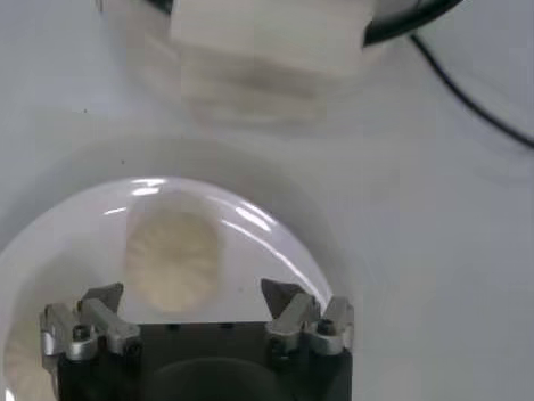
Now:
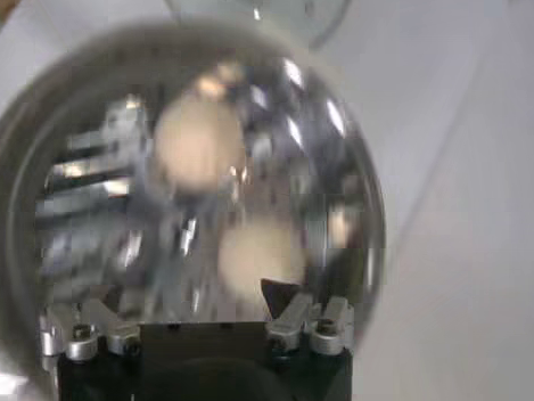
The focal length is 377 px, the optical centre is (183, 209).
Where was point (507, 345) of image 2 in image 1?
out of view
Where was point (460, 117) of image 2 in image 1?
out of view
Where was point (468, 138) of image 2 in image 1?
out of view
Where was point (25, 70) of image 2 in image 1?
out of view
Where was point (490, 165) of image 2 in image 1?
out of view
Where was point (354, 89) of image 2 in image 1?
out of view
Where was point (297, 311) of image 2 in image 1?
on the gripper
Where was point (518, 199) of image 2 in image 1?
out of view
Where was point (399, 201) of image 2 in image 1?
out of view
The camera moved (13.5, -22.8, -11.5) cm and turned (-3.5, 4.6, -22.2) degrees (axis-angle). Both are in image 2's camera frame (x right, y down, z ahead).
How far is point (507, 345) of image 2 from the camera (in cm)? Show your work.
In image 1: out of view, so can't triangulate
Depth by eye ~ 52.8 cm
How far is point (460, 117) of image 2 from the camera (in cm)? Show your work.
In image 1: out of view, so can't triangulate
Depth by eye ~ 54.3 cm
